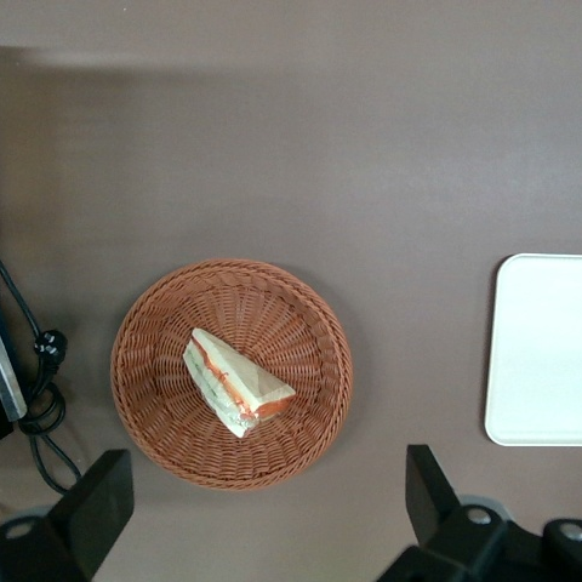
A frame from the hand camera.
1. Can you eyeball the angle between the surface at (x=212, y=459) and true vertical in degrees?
36
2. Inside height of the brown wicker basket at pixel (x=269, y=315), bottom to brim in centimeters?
4.7
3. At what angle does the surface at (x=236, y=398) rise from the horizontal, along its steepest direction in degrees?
41
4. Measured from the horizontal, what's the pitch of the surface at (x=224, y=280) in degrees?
54
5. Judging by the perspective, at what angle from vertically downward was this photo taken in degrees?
8
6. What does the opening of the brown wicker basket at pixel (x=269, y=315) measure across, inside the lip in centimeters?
27.2
